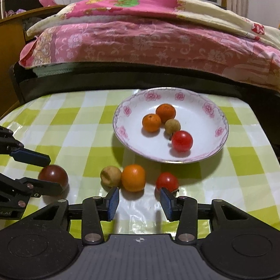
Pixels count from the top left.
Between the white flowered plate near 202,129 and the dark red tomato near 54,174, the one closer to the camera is the dark red tomato.
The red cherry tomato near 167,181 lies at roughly 0.177 m from the camera.
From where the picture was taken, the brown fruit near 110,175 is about 0.188 m away.
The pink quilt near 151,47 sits 0.302 m from the camera.
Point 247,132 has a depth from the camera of 0.252 m.
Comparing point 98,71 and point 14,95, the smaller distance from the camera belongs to point 98,71.
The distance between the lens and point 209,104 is 0.268 m.
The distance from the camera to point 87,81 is 0.358 m.
